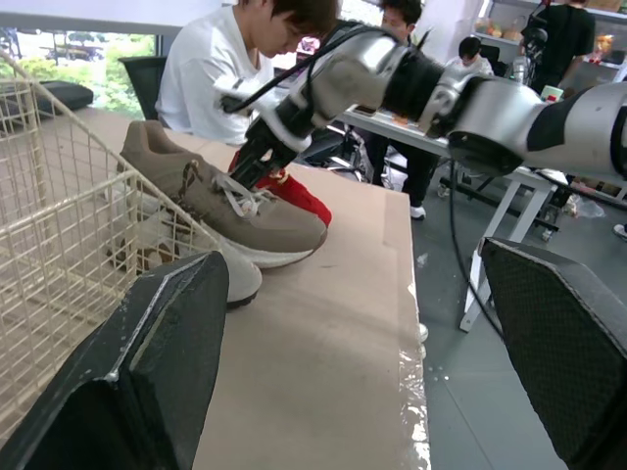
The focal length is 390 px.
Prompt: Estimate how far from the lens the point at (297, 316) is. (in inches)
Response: 14.2 in

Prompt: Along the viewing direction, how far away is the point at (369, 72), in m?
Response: 0.340 m

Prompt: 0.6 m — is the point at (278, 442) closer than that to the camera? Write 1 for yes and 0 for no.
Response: 1

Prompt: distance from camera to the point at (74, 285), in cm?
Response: 31.2 cm

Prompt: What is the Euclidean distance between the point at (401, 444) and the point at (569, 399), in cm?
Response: 24.2 cm

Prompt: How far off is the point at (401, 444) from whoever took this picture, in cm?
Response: 27.4 cm

